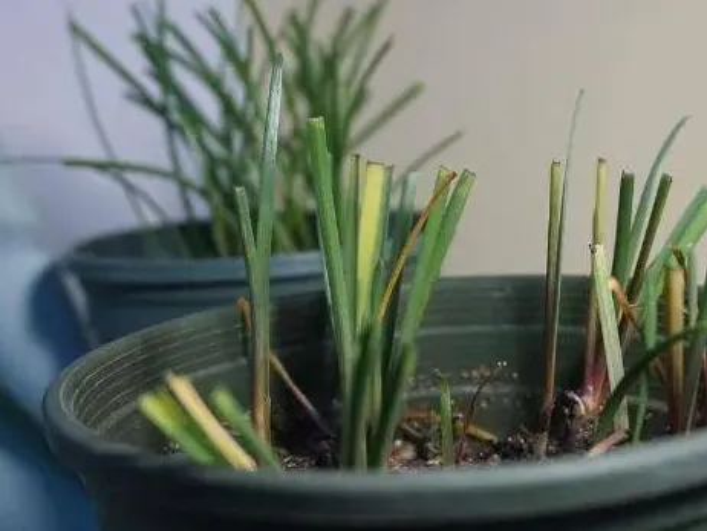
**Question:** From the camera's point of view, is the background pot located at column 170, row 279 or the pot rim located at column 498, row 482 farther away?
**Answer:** background pot

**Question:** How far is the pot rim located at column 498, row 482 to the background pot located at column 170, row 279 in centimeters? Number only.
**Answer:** 35.5

